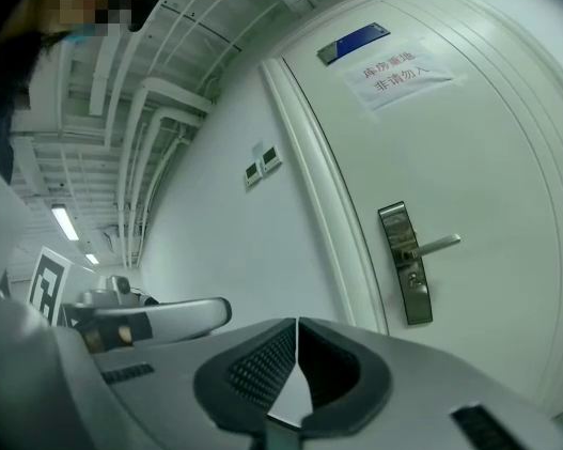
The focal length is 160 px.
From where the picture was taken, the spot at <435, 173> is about 28.9 cm away.
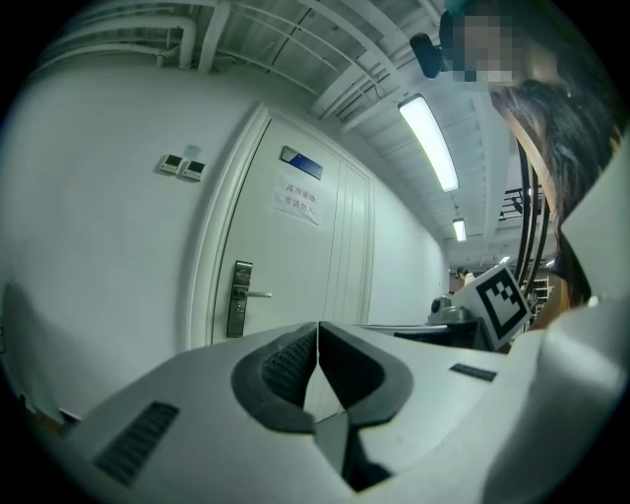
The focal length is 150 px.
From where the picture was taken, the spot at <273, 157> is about 70.5 cm away.
